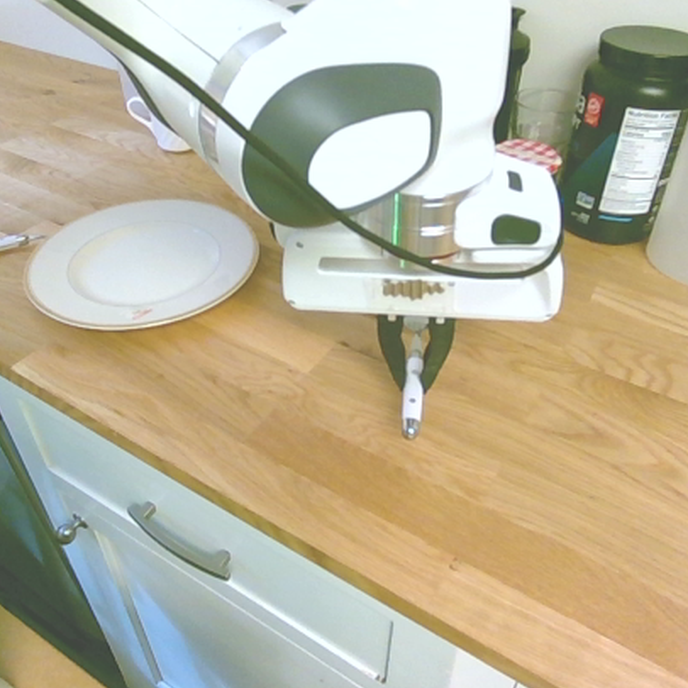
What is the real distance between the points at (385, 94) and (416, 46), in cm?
3.5
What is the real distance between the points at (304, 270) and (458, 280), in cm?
10.7
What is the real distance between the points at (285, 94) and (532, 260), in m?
0.217
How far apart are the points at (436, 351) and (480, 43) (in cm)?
24.9
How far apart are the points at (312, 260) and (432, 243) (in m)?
0.094
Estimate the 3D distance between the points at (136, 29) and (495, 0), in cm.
18.5
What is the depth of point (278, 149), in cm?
29.8
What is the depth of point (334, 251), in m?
0.459
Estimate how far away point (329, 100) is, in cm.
29.2
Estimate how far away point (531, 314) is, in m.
0.469
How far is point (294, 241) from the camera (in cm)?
45.5
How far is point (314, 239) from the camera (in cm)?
45.1
